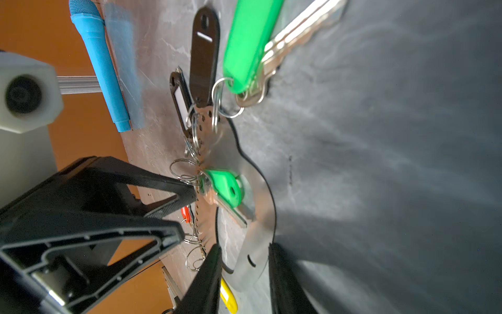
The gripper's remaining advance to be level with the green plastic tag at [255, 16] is 17 millimeters.
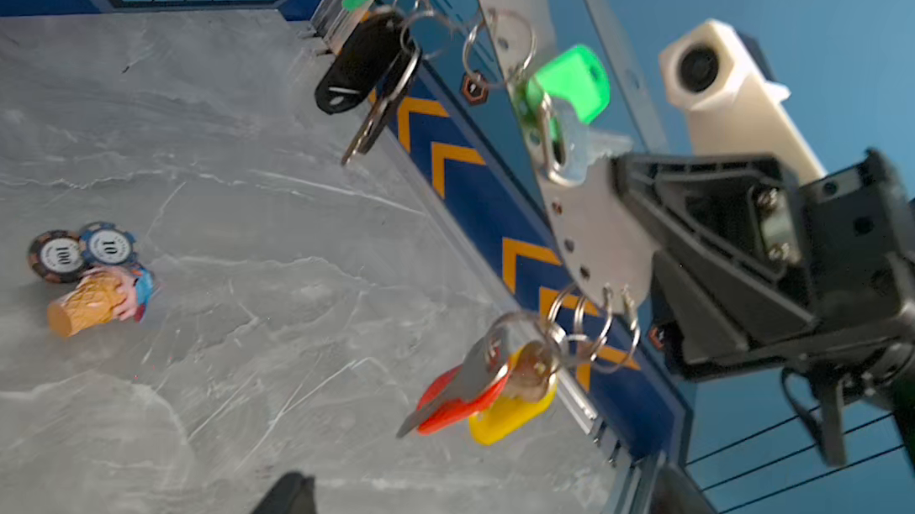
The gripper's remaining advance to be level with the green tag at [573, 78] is 115 millimeters.
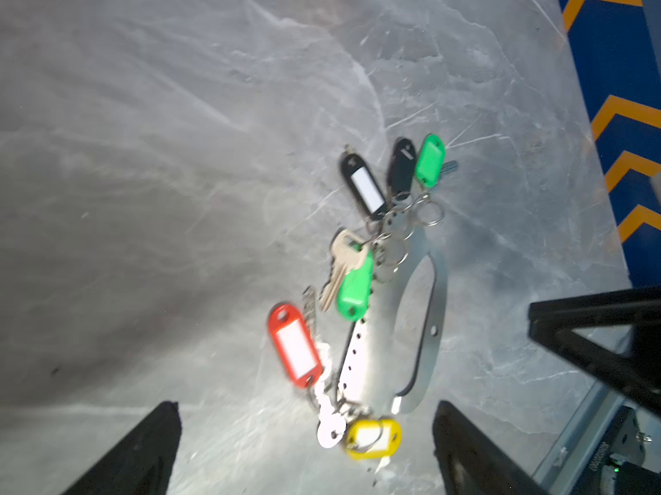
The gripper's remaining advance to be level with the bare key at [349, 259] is 113 millimeters.
